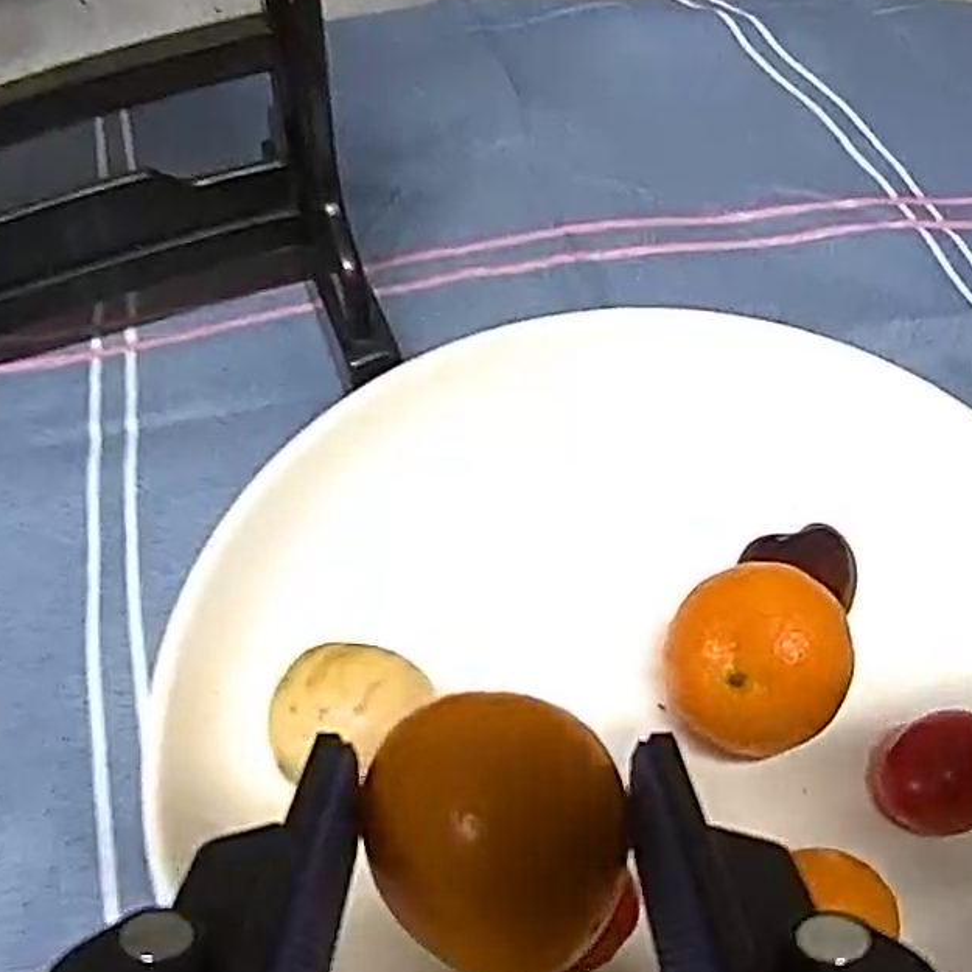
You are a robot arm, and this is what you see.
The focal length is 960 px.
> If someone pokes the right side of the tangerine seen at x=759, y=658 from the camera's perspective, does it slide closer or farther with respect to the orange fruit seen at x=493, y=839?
closer
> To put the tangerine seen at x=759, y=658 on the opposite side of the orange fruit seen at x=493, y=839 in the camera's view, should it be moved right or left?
left
